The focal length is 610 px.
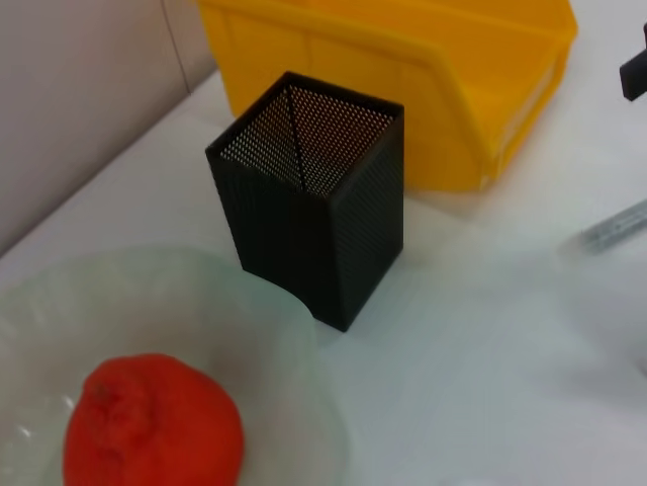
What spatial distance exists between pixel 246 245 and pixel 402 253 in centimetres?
10.4

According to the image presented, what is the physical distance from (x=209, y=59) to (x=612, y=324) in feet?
1.23

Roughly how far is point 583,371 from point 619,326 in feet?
0.12

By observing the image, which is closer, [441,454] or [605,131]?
[441,454]

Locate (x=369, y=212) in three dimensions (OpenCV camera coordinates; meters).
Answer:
(0.027, -0.017, 0.311)

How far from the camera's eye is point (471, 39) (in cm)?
44.6

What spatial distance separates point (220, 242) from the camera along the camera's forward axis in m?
0.41

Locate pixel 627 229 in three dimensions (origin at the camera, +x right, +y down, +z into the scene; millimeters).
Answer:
(183, -9, 367)

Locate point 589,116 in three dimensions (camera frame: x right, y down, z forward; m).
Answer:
(0.197, -0.092, 0.448)

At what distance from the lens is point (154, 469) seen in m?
0.25

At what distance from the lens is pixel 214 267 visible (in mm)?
321

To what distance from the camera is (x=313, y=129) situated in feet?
1.15

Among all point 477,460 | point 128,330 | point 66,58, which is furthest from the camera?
point 66,58

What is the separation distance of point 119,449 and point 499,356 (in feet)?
0.65

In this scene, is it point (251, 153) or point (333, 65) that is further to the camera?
point (333, 65)

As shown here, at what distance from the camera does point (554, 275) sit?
1.190 feet

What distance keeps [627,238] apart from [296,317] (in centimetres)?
21.2

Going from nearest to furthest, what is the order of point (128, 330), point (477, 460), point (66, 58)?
point (477, 460) → point (128, 330) → point (66, 58)

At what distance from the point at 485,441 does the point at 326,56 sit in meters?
0.23

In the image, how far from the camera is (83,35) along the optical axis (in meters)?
0.42

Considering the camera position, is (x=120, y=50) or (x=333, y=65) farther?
(x=120, y=50)

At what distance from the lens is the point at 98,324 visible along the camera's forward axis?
0.33 metres

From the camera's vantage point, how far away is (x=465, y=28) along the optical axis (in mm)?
443
